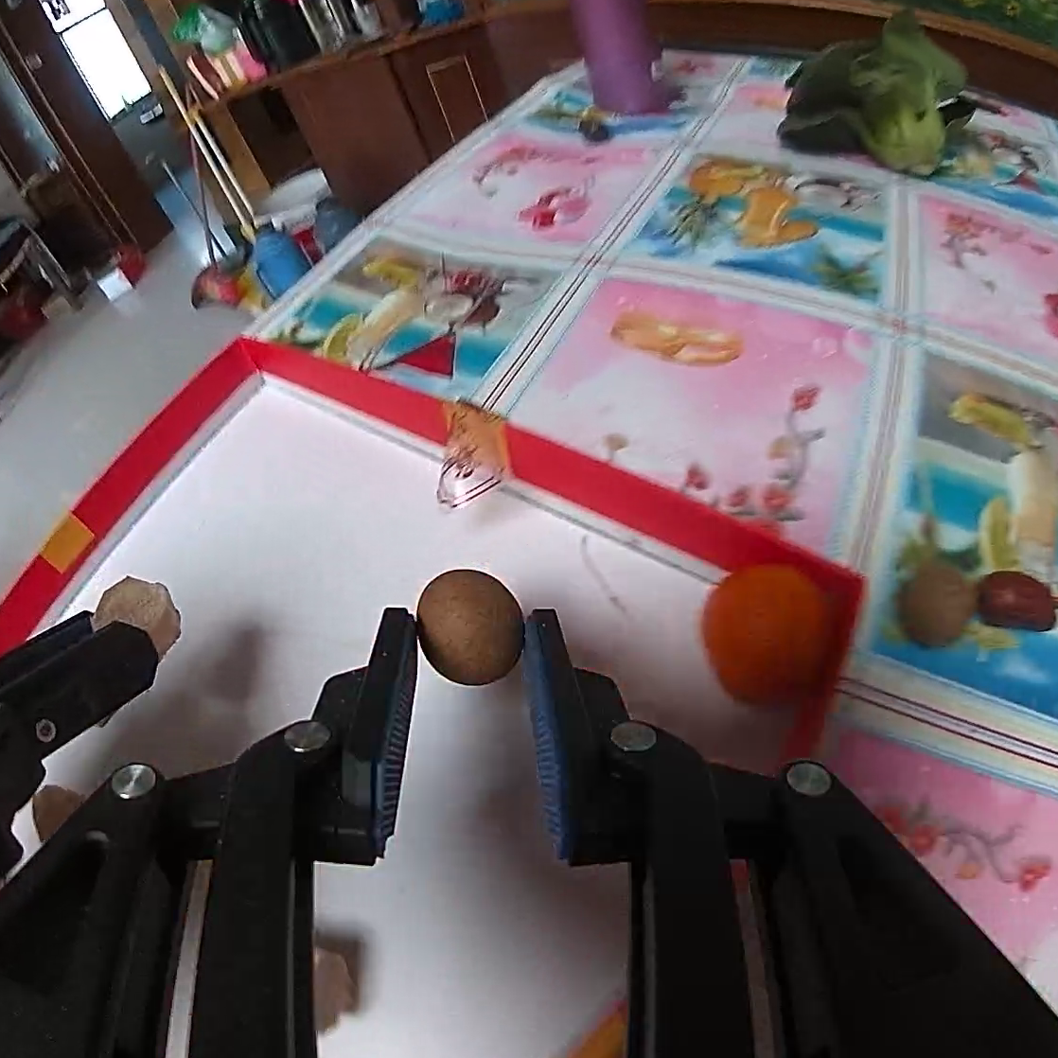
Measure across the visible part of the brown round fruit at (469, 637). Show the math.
Real size ≈ 2.5 cm
Edges: (469, 570), (469, 684)
Apparent size = 684 - 570 = 114 px
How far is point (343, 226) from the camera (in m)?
1.473
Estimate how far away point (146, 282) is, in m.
2.645
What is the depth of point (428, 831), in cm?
13.0
